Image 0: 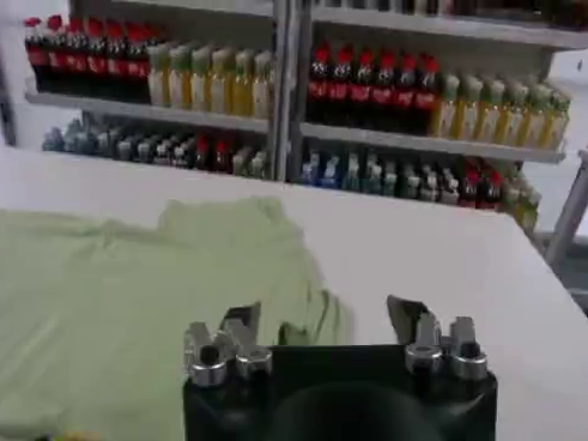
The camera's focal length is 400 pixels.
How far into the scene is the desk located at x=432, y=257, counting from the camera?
Roughly 20.1 inches from the viewpoint.
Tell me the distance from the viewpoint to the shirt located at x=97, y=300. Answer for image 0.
I'd estimate 15.5 inches.
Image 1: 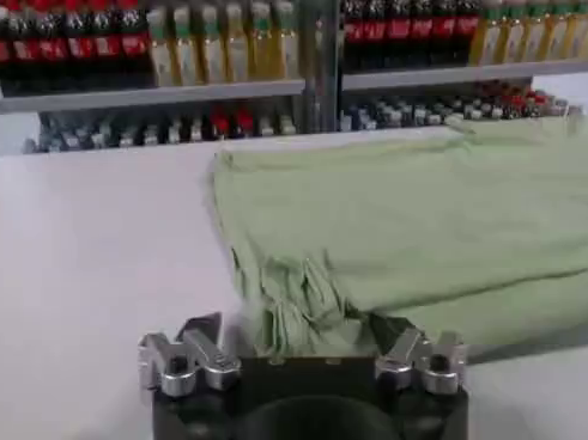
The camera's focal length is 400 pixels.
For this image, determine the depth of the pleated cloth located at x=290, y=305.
Close to 9.4 inches.
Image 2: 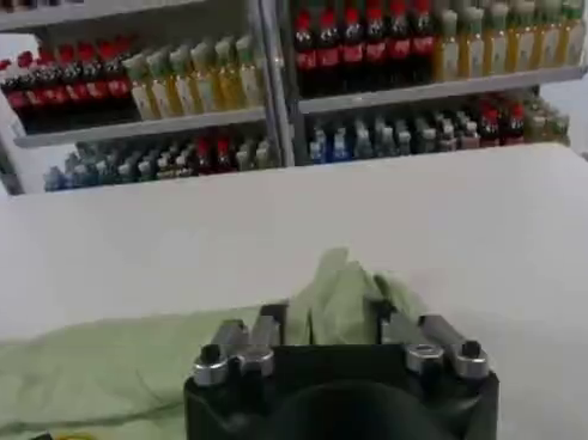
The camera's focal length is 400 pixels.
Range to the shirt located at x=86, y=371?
Its depth is about 12.5 inches.
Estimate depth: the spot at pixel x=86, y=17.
Around 48.3 inches.
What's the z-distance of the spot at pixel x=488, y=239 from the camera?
That's 15.2 inches.
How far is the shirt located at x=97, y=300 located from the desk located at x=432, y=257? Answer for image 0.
15.4 inches
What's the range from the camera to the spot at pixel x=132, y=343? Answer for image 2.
Estimated at 13.3 inches.
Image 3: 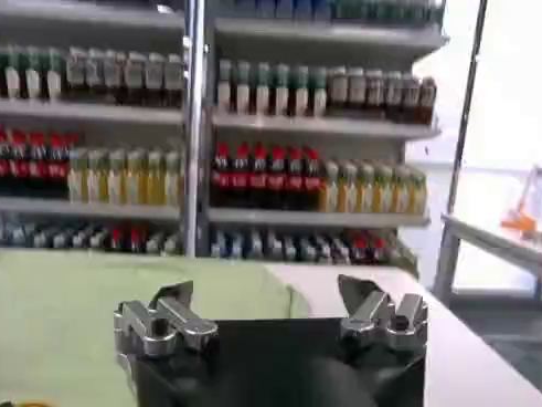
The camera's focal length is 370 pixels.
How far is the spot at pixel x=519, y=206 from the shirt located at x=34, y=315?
Best guess: 52.0 inches.
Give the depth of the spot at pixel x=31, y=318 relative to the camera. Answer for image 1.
9.3 inches or so.
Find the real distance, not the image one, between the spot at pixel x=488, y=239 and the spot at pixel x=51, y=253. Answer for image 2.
Straight line: 19.9 inches.
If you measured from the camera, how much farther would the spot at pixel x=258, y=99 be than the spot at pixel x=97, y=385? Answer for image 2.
The spot at pixel x=258, y=99 is farther by 38.6 inches.
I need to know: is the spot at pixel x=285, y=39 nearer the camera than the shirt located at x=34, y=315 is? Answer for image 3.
Nope.
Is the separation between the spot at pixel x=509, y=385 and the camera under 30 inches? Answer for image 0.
Yep.
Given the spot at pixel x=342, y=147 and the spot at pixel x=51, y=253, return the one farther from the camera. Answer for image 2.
Probably the spot at pixel x=342, y=147.
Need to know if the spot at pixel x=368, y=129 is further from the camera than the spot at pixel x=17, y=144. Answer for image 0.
Nope.
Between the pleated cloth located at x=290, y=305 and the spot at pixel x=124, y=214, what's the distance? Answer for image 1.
I'd say 7.7 inches.
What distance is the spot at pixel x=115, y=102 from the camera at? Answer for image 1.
It's about 43.1 inches away.
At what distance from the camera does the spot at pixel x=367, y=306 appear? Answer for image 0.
Its depth is about 16.3 inches.
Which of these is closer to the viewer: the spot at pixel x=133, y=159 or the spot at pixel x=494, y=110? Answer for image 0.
The spot at pixel x=494, y=110 is in front.
